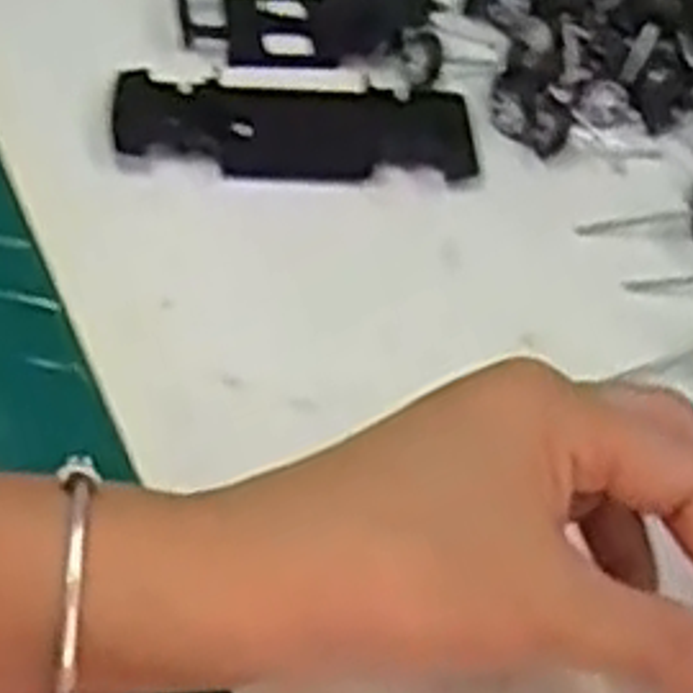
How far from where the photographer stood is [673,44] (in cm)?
54.8

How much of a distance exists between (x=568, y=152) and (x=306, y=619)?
0.25m

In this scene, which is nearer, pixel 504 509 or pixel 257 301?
pixel 504 509

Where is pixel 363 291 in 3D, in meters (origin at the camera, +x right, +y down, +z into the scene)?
(0.005, -0.017, 0.464)

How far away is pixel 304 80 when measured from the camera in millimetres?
533

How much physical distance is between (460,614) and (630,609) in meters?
0.04

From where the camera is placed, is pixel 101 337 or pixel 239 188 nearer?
pixel 101 337

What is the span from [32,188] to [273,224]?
0.08m

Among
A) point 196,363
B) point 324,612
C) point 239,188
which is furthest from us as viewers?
point 239,188

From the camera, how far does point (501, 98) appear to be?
20.99 inches

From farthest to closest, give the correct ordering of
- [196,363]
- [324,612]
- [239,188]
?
[239,188] > [196,363] > [324,612]

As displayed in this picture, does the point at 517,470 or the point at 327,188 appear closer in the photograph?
the point at 517,470

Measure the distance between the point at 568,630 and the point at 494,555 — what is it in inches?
0.98

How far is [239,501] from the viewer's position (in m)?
0.33

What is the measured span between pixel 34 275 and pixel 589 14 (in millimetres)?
237

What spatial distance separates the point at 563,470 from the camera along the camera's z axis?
1.093ft

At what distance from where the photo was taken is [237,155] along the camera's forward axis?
499 mm

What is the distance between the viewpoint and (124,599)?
31.3cm

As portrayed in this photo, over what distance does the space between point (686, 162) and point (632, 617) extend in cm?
25.0

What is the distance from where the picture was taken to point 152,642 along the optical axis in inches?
12.45

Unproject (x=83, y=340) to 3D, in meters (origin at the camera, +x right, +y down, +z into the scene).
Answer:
(-0.078, -0.002, 0.442)

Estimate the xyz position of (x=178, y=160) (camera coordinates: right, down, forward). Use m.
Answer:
(-0.056, -0.062, 0.495)

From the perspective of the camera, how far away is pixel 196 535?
1.052 feet
